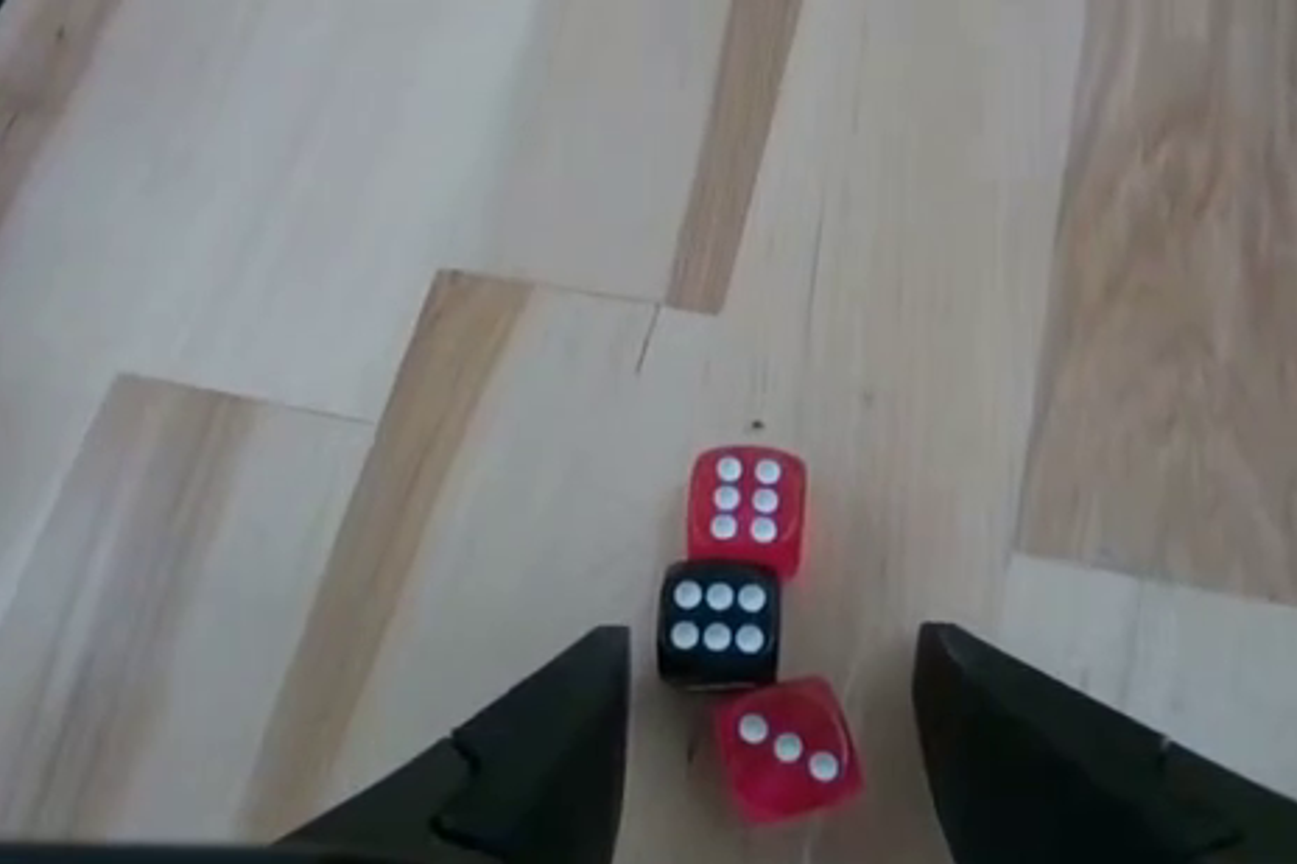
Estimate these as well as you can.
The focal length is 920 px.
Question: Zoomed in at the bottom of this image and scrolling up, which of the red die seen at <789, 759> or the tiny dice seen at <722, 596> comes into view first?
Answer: the red die

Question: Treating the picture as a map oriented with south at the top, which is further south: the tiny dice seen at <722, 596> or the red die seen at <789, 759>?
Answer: the tiny dice

